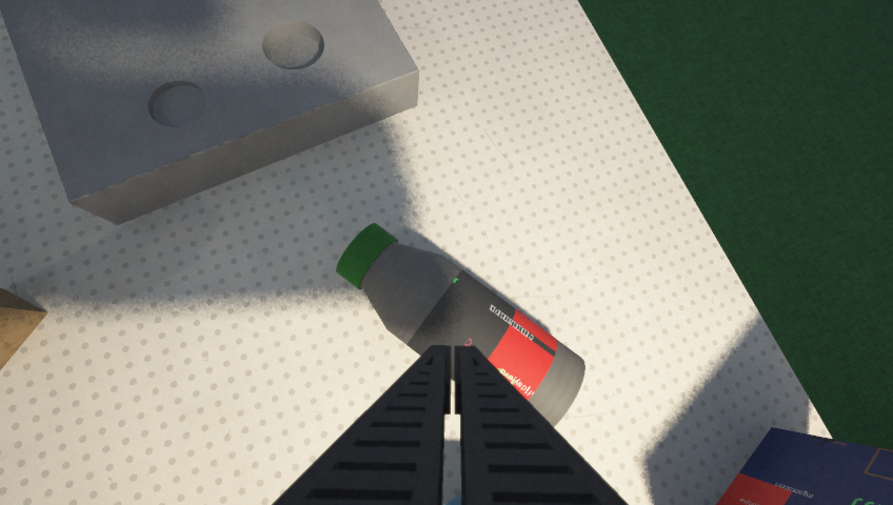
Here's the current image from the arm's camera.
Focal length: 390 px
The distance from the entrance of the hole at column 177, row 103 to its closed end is 0.4 cm.
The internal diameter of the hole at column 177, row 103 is 2.6 cm.
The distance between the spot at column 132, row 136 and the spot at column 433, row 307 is 16.0 cm.
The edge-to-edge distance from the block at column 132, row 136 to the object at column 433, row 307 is 6.5 cm.
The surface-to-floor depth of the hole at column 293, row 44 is 1.1 cm.
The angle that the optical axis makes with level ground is 74°.
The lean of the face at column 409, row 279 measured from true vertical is 69°.
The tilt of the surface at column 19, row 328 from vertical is 0°.
